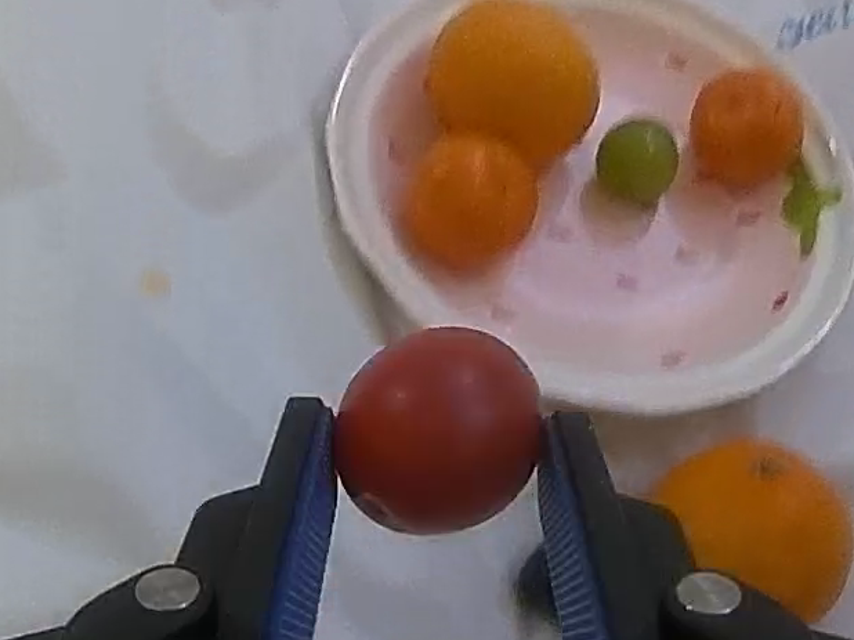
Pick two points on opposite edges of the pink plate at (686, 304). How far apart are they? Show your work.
Physical size ≈ 19.5 cm
Opposite edges: (357, 50), (834, 317)
Size in pixels = √((834 − 357)² + (317 − 50)²) = 547 px
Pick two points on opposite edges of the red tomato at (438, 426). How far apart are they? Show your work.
Physical size ≈ 2.9 cm
Opposite edges: (438, 328), (438, 532)
Size in pixels = 532 − 328 = 204 px
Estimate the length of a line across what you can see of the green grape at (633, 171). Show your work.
Physical size ≈ 3.2 cm
Opposite edges: (622, 200), (654, 119)
Size in pixels = √((654 − 622)² + (200 − 119)²) = 87 px
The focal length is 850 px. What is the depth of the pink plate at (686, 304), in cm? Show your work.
Depth = focal length × physical size ÷ size in pixels = 850 × 19.5 ÷ 547 = 30.3 cm
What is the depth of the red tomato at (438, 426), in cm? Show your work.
Depth = focal length × physical size ÷ size in pixels = 850 × 2.9 ÷ 204 = 12.1 cm
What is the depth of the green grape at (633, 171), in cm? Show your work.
Depth = focal length × physical size ÷ size in pixels = 850 × 3.2 ÷ 87 = 31.3 cm
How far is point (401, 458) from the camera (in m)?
0.112
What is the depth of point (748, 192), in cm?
32.0
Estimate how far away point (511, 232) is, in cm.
27.3
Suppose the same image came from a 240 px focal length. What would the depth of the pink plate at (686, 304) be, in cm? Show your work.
Depth = focal length × physical size ÷ size in pixels = 240 × 19.5 ÷ 547 = 8.6 cm
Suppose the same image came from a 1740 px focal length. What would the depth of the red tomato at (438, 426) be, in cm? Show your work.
Depth = focal length × physical size ÷ size in pixels = 1740 × 2.9 ÷ 204 = 24.7 cm
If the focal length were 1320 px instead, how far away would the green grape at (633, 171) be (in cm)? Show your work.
Depth = focal length × physical size ÷ size in pixels = 1320 × 3.2 ÷ 87 = 48.6 cm
